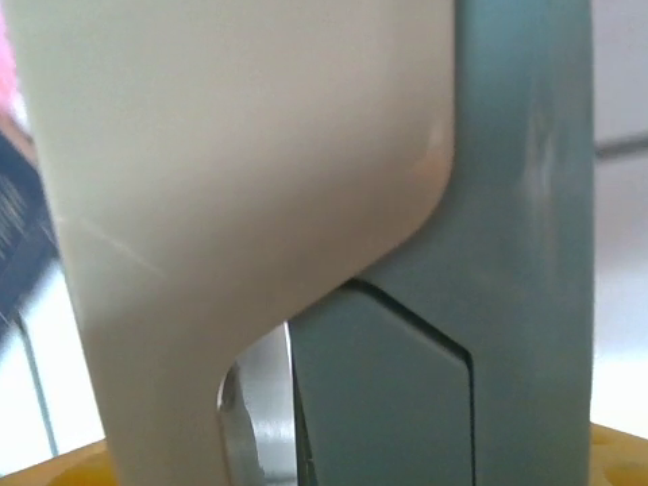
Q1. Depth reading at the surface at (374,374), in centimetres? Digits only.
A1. 5.8

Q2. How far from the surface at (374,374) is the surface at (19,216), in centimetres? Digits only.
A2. 22.6

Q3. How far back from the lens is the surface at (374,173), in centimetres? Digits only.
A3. 5.1

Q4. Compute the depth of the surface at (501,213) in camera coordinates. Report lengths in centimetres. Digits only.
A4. 5.1

